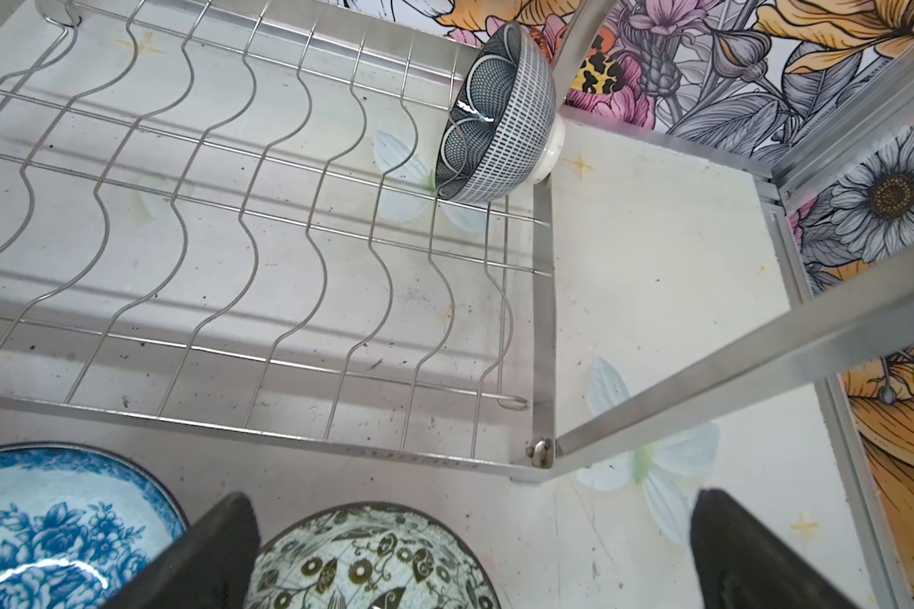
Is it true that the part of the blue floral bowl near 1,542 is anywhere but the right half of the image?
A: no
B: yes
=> B
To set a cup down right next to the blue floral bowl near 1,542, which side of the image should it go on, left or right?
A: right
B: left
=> B
